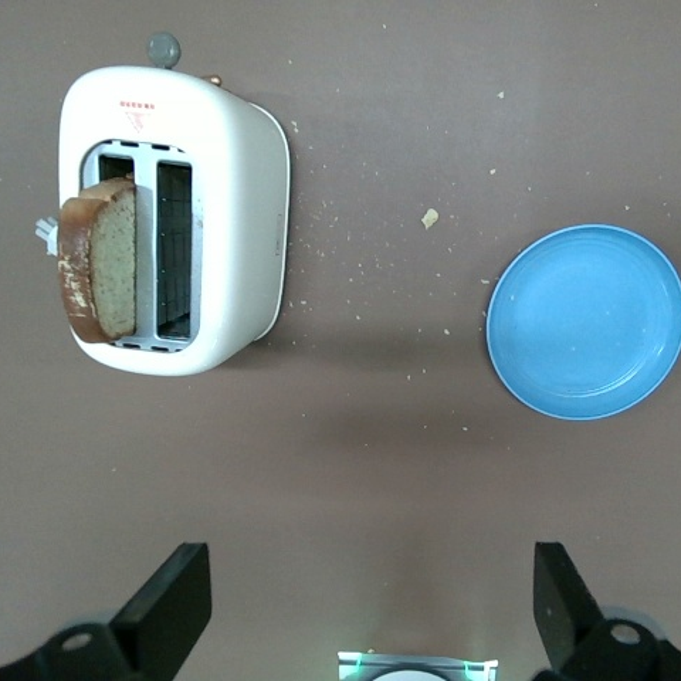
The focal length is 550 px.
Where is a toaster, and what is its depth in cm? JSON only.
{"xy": [203, 155], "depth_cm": 38.1}
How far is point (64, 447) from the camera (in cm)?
61.3
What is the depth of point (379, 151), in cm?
52.9
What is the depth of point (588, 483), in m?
0.612
